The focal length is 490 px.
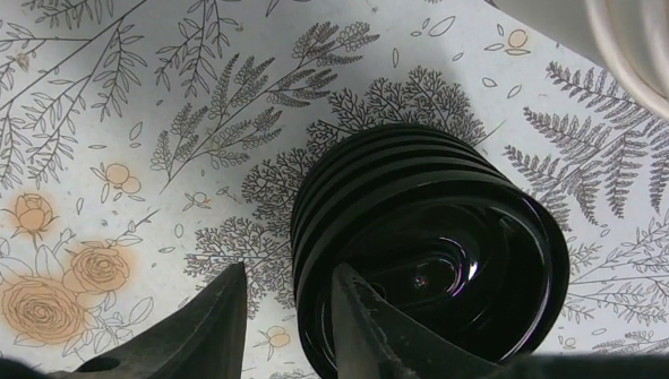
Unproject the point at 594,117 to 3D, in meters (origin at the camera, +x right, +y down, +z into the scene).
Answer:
(0.114, -0.032, 0.227)

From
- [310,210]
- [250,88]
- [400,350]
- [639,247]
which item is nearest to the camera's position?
[400,350]

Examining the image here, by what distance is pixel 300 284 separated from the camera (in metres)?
0.158

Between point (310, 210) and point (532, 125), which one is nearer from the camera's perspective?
point (310, 210)

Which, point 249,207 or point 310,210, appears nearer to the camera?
point 310,210

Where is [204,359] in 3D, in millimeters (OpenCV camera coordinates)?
(-22, 28, 78)

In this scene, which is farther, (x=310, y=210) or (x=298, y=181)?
(x=298, y=181)

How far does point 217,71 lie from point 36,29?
0.069m

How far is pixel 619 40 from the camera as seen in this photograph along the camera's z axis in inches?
3.55

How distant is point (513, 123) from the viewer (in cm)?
22.3

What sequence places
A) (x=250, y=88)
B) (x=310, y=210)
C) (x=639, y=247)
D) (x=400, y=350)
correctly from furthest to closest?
(x=639, y=247) > (x=250, y=88) > (x=310, y=210) > (x=400, y=350)

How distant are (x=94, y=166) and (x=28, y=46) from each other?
0.172 ft

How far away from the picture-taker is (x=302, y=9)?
0.620ft

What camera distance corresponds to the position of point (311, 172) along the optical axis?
0.203 metres

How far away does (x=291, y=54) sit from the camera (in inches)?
7.70

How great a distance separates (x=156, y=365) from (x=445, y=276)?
123 millimetres

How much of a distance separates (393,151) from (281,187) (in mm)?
66

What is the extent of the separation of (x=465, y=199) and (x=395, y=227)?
0.025 metres

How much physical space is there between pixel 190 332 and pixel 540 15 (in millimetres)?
107

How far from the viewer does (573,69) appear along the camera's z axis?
0.707 feet

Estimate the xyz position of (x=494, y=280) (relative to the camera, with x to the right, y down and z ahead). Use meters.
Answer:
(0.056, 0.033, 0.179)

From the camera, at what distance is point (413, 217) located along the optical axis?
6.39 inches

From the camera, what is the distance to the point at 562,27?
0.367ft
